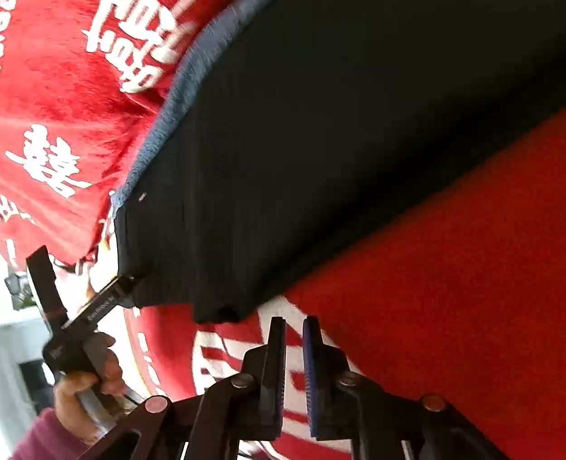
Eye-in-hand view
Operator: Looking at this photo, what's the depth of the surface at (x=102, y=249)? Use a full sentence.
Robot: From the lens, the surface at (x=102, y=249) is about 595 mm away.
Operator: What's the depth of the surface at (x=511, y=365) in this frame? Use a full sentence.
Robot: The surface at (x=511, y=365) lies at roughly 64 mm from the camera.
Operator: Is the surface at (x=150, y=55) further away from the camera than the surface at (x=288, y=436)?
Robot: Yes.
